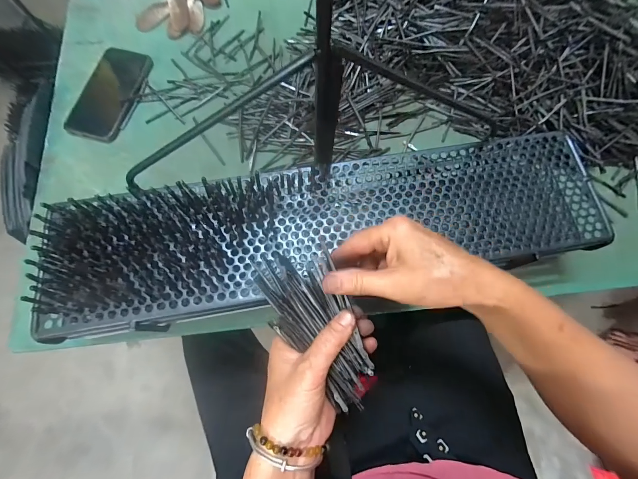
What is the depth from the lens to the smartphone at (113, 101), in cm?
45.3
